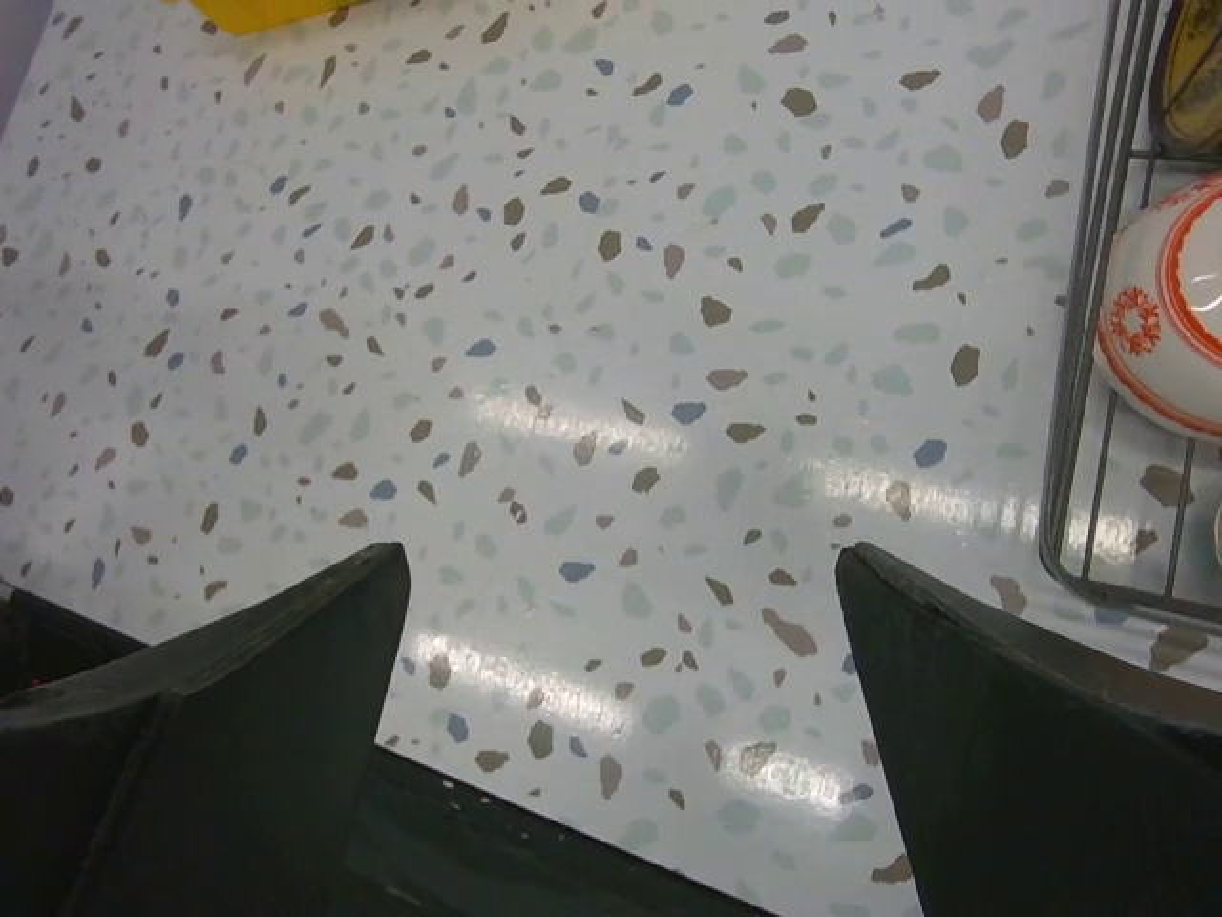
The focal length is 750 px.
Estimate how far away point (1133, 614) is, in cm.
31.4
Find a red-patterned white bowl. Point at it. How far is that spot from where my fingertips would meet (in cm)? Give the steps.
Where the fingertips would meet: pixel (619, 560), depth ≈ 14.9 cm
Red-patterned white bowl: pixel (1159, 316), depth ≈ 27.6 cm
Forward = object depth − fingertip depth = 27.6 − 14.9 = 12.7 cm
Right of the fingertips ≈ 20.0 cm
Down from the fingertips ≈ -7.5 cm
Distance = √(forward² + right² + down²) = √(12.7² + 20.0² + (-7.5)²) = 24.9 cm
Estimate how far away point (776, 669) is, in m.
0.357
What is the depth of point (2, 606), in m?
0.514
